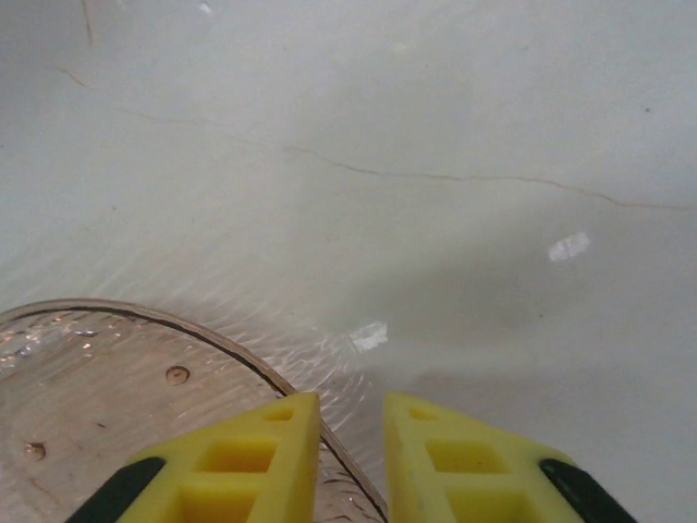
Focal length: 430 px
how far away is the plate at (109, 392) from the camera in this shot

4.8 inches

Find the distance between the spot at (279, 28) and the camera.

3.4 inches

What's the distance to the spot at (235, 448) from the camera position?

2.9 inches

